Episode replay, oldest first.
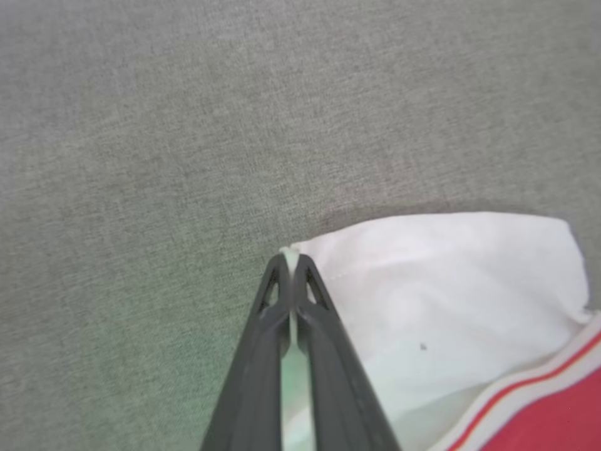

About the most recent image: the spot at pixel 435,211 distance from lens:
15.3 cm
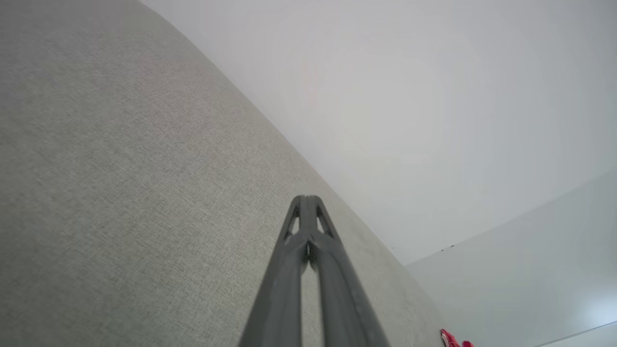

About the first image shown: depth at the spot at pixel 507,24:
16.9 cm
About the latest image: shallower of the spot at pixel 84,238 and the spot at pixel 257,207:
the spot at pixel 84,238
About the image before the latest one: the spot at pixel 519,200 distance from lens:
15.6 cm
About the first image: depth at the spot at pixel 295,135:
15.4 cm
